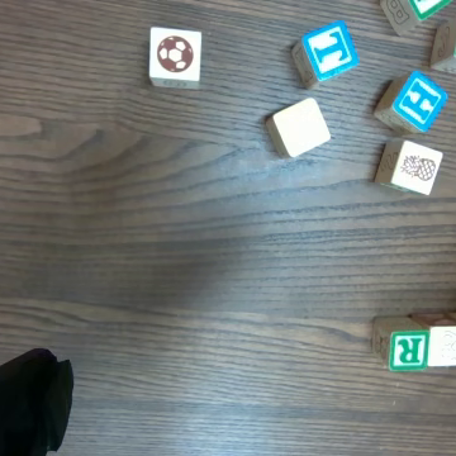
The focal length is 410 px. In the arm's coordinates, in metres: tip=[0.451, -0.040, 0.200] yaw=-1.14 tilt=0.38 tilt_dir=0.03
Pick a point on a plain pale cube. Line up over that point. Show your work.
Plain pale cube: at (297, 124)
Spot straight below the gripper: (214, 245)
Gap right in the picture ≈ 0.051 m
Gap up in the picture ≈ 0.082 m
Picture right, in the arm's axes = (cos(yaw), sin(yaw)) = (cos(-1.14), sin(-1.14)) = (0.418, -0.909)
Picture up, in the arm's axes = (-sin(yaw), cos(yaw)) = (0.909, 0.418)
Move = gap right * picture right + gap up * picture up = 0.051 * (0.418, -0.909) + 0.082 * (0.909, 0.418) = (0.096, -0.012) m
New position = tip + move = (0.451, -0.040) + (0.096, -0.012) = (0.547, -0.052) m
Distance to move = sqrt(0.096^2 + (-0.012)^2) = 0.097 m
Already lined up (within 0.02 m)? 0.097 >= 0.02, so no
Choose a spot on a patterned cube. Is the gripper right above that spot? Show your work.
Patterned cube: at (324, 52)
Spot straight below the gripper: (214, 245)
Gap right in the picture ≈ 0.067 m
Gap up in the picture ≈ 0.128 m
Picture right, in the arm's axes = (cos(yaw), sin(yaw)) = (cos(-1.14), sin(-1.14)) = (0.418, -0.909)
Picture up, in the arm's axes = (-sin(yaw), cos(yaw)) = (0.909, 0.418)
Move = gap right * picture right + gap up * picture up = 0.067 * (0.418, -0.909) + 0.128 * (0.909, 0.418) = (0.144, -0.007) m
New position = tip + move = (0.451, -0.040) + (0.144, -0.007) = (0.595, -0.047) m
Distance to move = sqrt(0.144^2 + (-0.007)^2) = 0.144 m
Lined up (within 0.02 m)? 0.144 >= 0.02, so no
